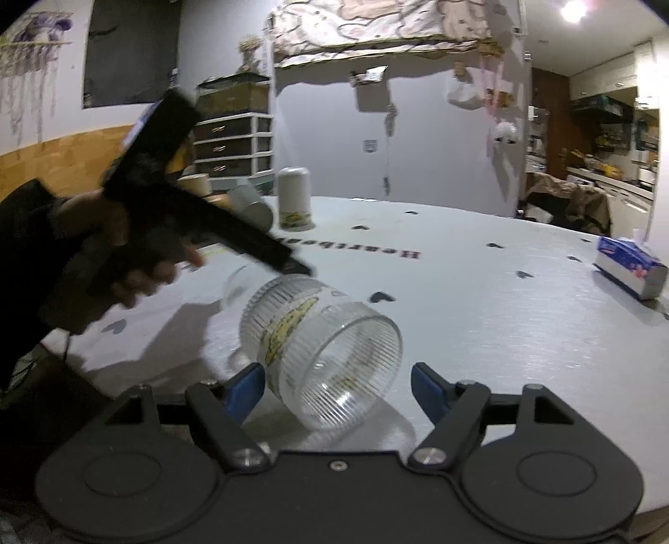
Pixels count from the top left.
The white table located at [481, 318] has a depth from the camera of 28.2 centimetres.
In camera coordinates, point [265, 417] has a depth of 18.3 centimetres.
Along the depth axis, point [322, 32] lies beyond point [468, 296] by 71.2 centimetres.
Given point [137, 337] and point [200, 92], the farther one from the lens is point [200, 92].
In this image, the depth of point [314, 162] is roughly 137.8 centimetres.
Point [244, 144] sits 120.6 centimetres from the camera.
Point [322, 32] and the white table located at [481, 318] sit about 141.6 centimetres from each other.
